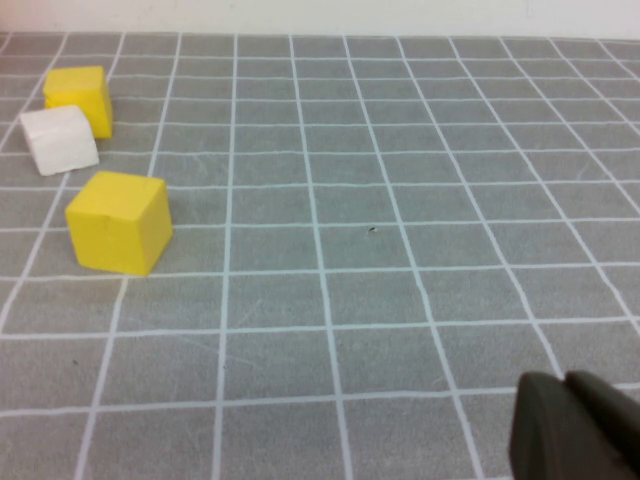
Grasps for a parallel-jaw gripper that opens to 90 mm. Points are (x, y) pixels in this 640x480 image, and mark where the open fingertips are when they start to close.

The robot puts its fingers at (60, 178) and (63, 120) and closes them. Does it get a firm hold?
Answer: No

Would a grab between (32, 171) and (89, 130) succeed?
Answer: No

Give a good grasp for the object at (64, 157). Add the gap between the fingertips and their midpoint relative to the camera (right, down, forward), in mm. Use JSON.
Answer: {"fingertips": [[16, 159], [107, 141]], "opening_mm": 53, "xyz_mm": [-156, -63, 373]}

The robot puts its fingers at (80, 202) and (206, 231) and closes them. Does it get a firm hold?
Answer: Yes

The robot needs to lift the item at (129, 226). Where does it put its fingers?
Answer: [[65, 234], [188, 219]]

